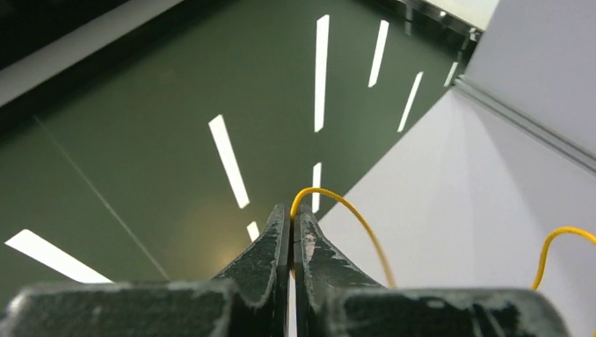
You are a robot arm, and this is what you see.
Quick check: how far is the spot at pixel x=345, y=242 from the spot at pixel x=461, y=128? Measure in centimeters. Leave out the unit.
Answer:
42.4
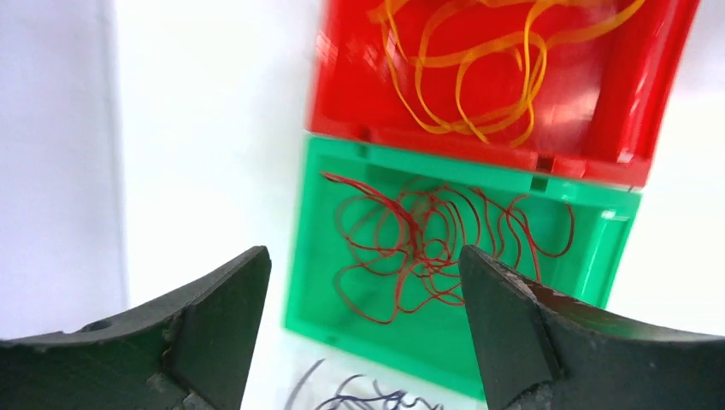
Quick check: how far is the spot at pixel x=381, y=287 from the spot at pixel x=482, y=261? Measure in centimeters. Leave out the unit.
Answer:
16.2
